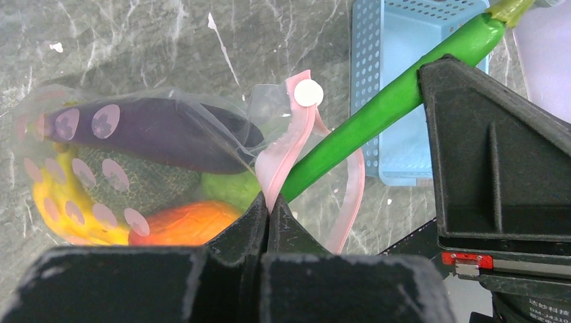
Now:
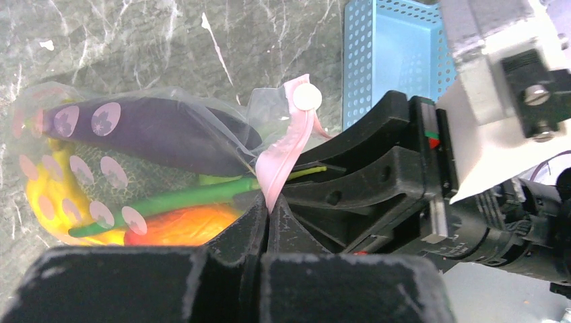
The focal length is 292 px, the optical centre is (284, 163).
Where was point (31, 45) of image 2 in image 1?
[42, 47]
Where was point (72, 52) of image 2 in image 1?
[80, 53]
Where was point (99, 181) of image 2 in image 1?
[103, 182]
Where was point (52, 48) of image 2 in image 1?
[61, 50]
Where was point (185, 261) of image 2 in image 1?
on the gripper
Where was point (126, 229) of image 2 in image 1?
[129, 230]
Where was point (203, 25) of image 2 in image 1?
[210, 25]
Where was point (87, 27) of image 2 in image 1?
[95, 29]
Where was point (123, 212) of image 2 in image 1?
[125, 214]
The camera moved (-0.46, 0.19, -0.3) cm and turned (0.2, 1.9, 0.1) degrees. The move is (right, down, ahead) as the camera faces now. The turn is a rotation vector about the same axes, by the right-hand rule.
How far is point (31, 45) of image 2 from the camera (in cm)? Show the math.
Match in image 1: (42, 47)
Lens distortion: small
Without the rotation = (42, 47) rotated by (-0.2, -1.9, -0.1) degrees = (25, 45)
Parallax in x = 25 − 31 = -6 px, too small to triangulate
Depth by eye ≈ 31.1 cm
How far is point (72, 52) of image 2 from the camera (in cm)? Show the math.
Match in image 1: (80, 53)
Lens distortion: small
Without the rotation = (80, 53) rotated by (-0.2, -1.9, -0.1) degrees = (65, 52)
Parallax in x = 65 − 72 = -7 px, too small to triangulate
Depth by eye ≈ 32.5 cm
